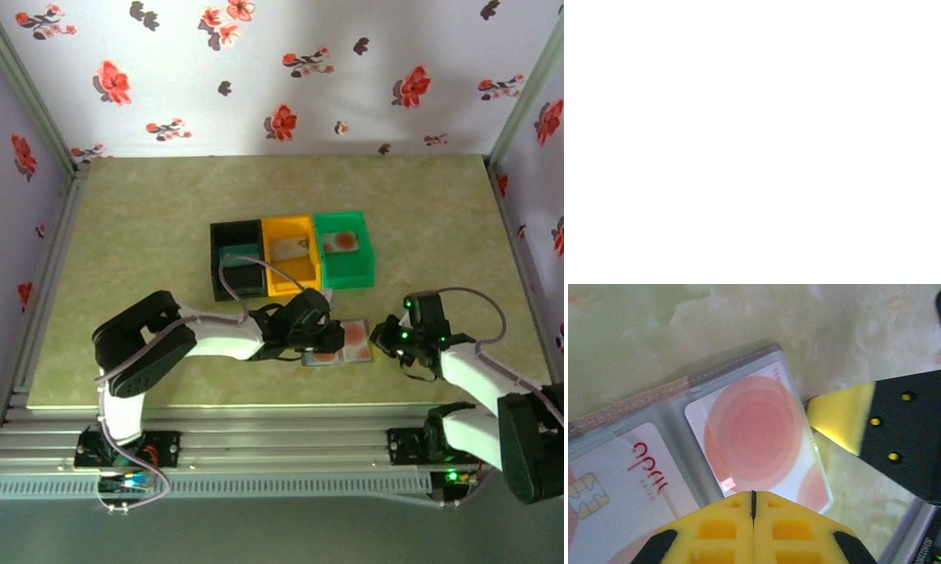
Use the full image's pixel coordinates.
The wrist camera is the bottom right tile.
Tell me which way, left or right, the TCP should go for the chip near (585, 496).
Left
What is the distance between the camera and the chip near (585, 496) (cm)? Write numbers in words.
Seven centimetres
